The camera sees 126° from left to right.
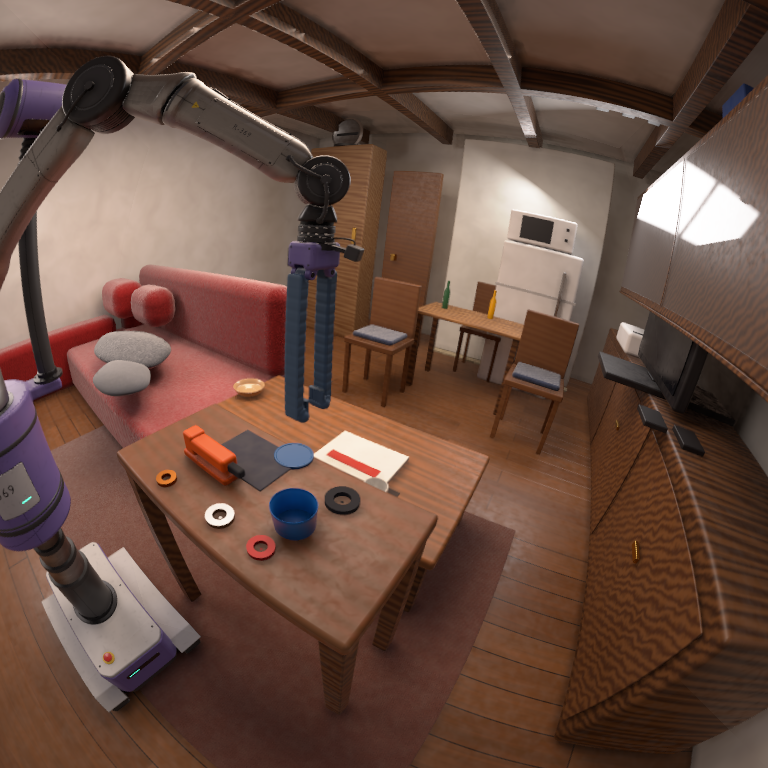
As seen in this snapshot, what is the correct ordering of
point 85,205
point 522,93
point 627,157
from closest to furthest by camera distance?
1. point 522,93
2. point 85,205
3. point 627,157

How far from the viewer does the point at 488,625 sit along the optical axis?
118.0 centimetres

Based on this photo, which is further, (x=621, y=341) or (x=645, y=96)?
(x=621, y=341)

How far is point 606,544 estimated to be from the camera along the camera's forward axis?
1296mm

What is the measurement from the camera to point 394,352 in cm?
261.0

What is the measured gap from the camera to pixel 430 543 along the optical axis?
42.76 inches

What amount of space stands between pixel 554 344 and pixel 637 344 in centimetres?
65.7

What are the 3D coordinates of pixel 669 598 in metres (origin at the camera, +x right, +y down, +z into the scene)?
(0.794, 0.596, 0.603)

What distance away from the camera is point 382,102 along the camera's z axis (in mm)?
2811

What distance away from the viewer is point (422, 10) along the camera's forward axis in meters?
1.141

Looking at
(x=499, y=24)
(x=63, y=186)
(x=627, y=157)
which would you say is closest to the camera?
(x=499, y=24)

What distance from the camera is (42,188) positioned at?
12.13 inches

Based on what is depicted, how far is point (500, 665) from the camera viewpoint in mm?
1002

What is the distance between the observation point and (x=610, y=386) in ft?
7.792

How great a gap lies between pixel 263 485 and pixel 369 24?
8.406ft

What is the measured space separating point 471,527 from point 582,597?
71.3cm

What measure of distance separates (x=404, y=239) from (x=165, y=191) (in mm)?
2805

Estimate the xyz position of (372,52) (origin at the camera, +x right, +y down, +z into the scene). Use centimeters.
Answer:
(-8.4, -243.4, 173.4)

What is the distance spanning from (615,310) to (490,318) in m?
1.886

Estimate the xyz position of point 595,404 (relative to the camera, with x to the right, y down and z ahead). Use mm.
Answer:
(1935, 188, 2783)

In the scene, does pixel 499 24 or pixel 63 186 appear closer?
pixel 499 24

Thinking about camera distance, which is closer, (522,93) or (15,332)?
(522,93)

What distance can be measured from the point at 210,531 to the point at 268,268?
468.9cm
